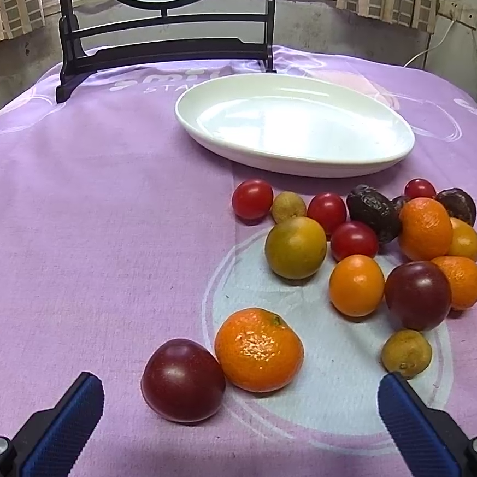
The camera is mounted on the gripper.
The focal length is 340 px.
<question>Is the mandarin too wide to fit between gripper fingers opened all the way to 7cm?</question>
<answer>no</answer>
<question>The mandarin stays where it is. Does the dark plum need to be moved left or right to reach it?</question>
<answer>right</answer>
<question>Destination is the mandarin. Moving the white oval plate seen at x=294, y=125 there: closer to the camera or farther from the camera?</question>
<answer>closer</answer>
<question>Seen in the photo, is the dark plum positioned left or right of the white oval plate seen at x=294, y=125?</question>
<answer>left</answer>
